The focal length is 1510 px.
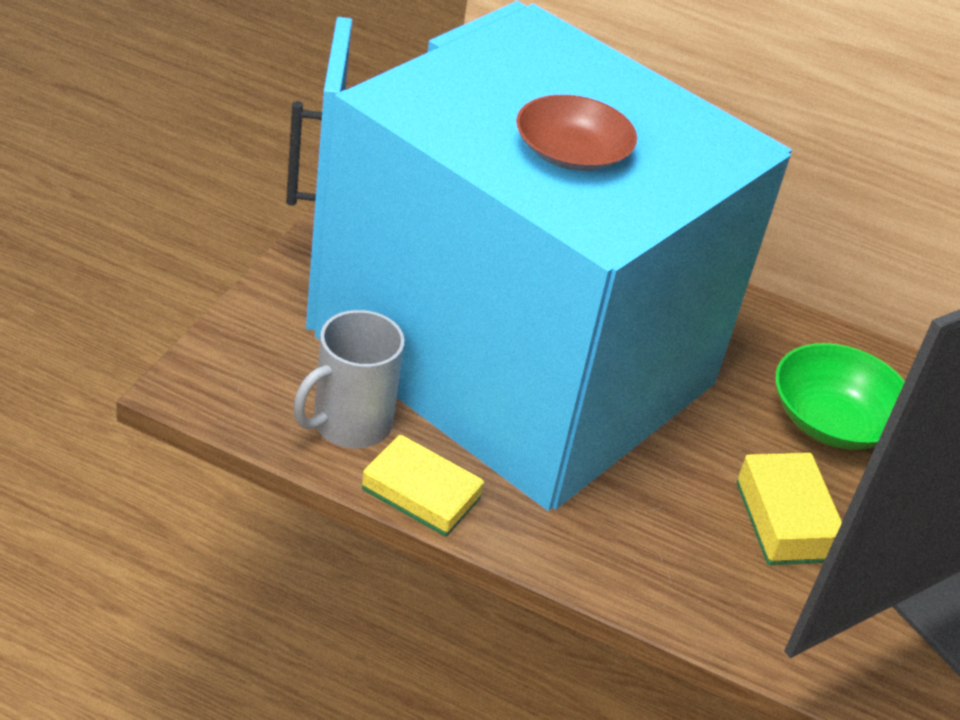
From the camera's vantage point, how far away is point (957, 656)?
1.324 metres

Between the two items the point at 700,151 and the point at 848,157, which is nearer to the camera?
the point at 700,151

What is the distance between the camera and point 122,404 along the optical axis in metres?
1.427

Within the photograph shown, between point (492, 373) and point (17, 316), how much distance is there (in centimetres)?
127.5

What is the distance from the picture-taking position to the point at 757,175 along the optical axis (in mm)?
1334

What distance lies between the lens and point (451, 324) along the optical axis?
137.1 centimetres

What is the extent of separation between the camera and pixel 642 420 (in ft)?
4.756

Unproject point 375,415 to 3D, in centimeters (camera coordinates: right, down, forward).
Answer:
(-9.7, 5.1, 140.1)

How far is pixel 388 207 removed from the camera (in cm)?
135.7

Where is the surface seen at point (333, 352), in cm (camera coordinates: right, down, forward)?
(-13.8, -0.7, 142.5)

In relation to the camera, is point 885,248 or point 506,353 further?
point 885,248

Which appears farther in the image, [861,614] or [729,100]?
[729,100]

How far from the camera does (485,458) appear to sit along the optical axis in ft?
4.683

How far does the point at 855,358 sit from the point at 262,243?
4.297ft

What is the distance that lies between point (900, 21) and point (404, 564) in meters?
0.983

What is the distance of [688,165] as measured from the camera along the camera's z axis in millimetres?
1331

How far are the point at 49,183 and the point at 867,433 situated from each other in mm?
1650
